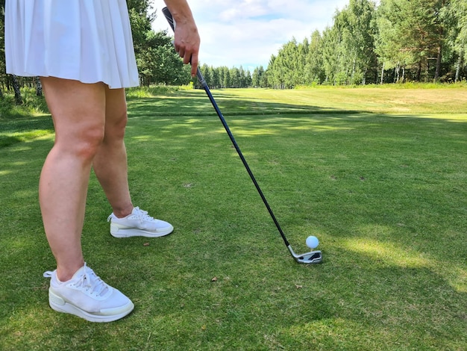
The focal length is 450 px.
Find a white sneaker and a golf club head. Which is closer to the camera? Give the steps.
White sneaker: pixel (87, 297), depth ≈ 118.8 cm
Golf club head: pixel (307, 257), depth ≈ 141.6 cm
Compare the depths: 118.8 < 141.6
Closer to the camera: white sneaker
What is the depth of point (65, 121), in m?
1.184
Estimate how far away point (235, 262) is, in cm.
141.5
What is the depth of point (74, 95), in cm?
116.4
